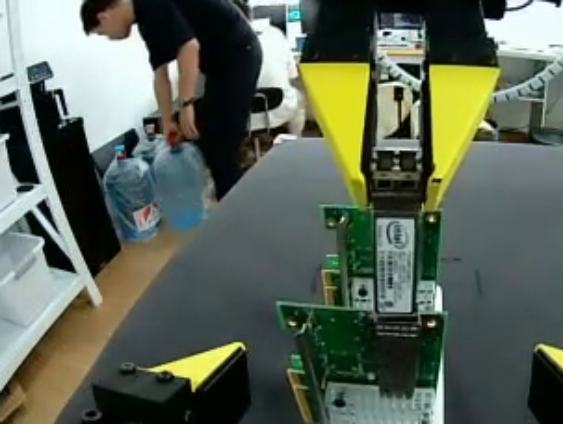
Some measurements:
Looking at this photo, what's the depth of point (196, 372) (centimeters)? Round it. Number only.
9
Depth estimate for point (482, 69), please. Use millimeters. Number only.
119
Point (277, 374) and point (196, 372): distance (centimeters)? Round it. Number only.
22
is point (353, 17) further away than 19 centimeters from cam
nope
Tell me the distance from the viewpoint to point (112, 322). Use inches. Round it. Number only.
60
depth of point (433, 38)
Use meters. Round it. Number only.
0.13
